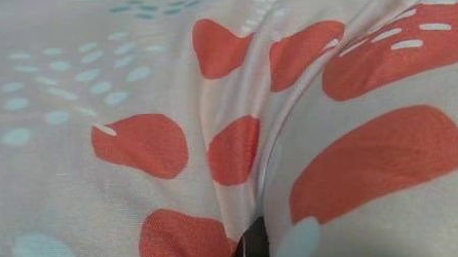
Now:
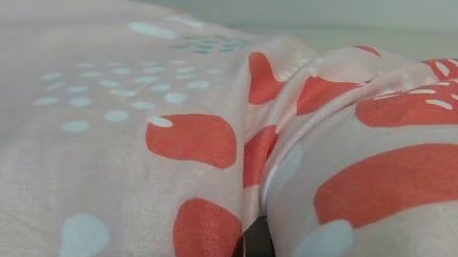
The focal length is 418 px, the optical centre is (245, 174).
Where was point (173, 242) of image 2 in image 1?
moved
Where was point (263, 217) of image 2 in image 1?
moved
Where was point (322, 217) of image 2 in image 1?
moved
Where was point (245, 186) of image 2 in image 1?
moved
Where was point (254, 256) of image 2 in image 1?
on the gripper
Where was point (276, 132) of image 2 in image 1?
moved
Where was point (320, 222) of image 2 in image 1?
moved
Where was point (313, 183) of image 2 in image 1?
moved
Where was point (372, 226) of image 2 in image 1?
moved
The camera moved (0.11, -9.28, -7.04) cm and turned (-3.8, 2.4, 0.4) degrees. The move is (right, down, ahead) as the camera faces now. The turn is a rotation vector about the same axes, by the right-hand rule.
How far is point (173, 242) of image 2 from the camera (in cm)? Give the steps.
Match in image 1: it moved, so can't triangulate
Depth: about 8.4 cm
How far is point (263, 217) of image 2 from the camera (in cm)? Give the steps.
Match in image 1: it moved, so can't triangulate
Depth: about 9.8 cm
